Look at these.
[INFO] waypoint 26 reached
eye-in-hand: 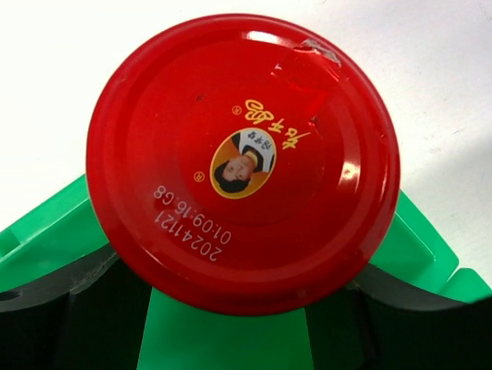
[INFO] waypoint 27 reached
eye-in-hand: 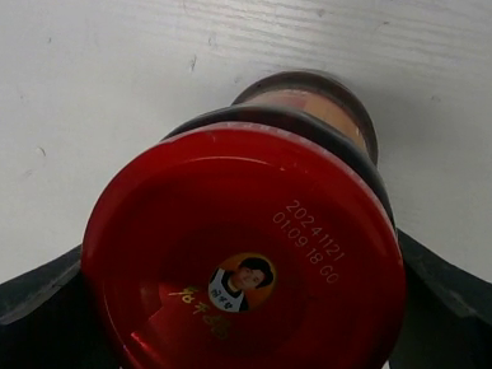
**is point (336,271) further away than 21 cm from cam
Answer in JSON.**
{"answer": false}

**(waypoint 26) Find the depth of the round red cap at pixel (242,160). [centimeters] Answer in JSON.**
{"answer_cm": 6.8}

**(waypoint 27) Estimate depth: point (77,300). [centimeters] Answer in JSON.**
{"answer_cm": 10.6}

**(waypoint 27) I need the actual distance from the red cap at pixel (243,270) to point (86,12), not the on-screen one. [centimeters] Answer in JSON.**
{"answer_cm": 16.9}

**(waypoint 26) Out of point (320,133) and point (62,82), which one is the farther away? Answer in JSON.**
{"answer": "point (62,82)"}

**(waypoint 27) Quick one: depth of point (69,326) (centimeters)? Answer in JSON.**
{"answer_cm": 10.2}

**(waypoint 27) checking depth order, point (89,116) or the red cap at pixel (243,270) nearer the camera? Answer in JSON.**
{"answer": "red cap at pixel (243,270)"}

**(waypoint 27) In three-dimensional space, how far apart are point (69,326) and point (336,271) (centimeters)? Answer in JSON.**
{"answer_cm": 5.5}

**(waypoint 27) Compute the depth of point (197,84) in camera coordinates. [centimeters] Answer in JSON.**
{"answer_cm": 22.3}

